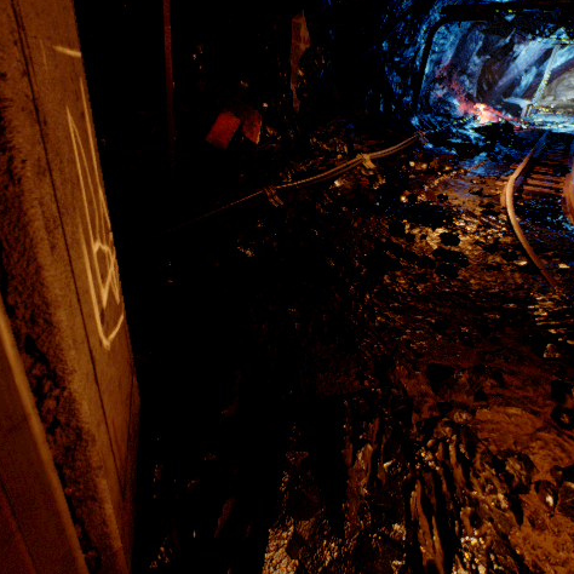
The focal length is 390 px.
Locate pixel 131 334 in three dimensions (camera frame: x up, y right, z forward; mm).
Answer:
(-309, -1067, 2749)

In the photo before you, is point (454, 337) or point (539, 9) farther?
point (539, 9)

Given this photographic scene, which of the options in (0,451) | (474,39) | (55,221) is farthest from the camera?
(474,39)

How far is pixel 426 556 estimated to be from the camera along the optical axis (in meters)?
1.63

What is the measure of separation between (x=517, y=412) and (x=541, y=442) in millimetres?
196

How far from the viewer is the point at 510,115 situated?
18.0 m

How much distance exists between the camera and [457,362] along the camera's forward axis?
2643mm

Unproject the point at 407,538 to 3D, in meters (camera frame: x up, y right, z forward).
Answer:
(-1.01, 0.49, 1.68)

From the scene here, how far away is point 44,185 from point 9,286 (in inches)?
12.3

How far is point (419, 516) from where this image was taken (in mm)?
1776

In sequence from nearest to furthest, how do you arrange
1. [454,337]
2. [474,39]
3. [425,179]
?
[454,337] < [425,179] < [474,39]

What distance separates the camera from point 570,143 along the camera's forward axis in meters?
11.5

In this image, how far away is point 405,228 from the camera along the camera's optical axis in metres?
4.52

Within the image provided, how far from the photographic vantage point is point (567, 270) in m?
3.76

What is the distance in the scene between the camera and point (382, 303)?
3225 millimetres

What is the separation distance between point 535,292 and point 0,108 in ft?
12.7

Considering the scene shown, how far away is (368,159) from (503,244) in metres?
3.58

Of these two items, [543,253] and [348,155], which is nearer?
[543,253]

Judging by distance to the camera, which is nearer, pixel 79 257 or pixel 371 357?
pixel 79 257

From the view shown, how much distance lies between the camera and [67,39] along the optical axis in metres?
1.28

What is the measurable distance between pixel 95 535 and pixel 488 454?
5.77 feet

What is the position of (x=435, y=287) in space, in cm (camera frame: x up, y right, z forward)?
(2, 132, 342)

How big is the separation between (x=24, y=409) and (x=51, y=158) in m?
0.62
